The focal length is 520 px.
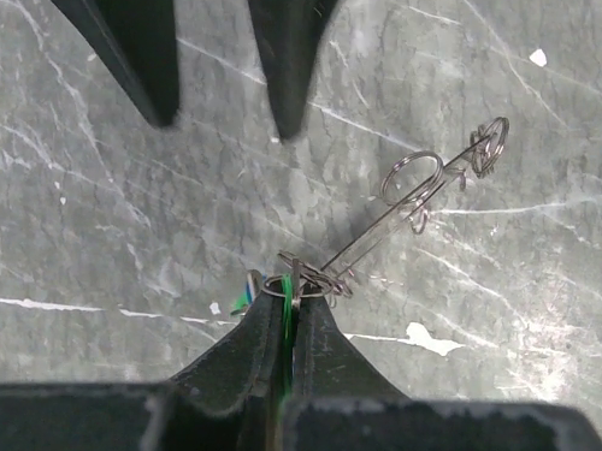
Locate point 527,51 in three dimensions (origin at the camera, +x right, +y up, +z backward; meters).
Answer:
(0.132, 0.101, -0.297)

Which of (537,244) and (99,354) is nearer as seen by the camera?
(537,244)

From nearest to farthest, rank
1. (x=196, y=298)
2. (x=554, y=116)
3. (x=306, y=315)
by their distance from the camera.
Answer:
(x=306, y=315)
(x=554, y=116)
(x=196, y=298)

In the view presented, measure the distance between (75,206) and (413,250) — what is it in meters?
0.217

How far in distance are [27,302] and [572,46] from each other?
374 millimetres

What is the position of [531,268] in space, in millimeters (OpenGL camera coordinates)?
(135, -25, -299)

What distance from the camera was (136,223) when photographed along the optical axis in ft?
1.096

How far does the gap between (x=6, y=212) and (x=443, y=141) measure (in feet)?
0.934

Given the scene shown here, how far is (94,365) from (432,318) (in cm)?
21.9

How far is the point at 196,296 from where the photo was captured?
329 mm

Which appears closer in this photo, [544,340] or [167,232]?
[544,340]

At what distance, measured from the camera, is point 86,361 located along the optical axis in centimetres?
34.1

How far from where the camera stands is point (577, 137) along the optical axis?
294 millimetres

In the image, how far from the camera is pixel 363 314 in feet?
1.030

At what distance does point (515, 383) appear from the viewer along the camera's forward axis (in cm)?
30.1

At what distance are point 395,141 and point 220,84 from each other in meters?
0.113

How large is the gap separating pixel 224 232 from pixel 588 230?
21.6 centimetres

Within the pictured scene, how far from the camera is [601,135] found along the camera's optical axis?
292 mm

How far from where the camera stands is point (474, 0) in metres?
0.301

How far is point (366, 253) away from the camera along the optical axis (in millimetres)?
313

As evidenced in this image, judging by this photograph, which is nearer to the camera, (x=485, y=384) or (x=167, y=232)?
(x=485, y=384)

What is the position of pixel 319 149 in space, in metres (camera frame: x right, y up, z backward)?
(0.012, 0.046, -0.316)

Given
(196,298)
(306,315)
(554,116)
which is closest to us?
(306,315)
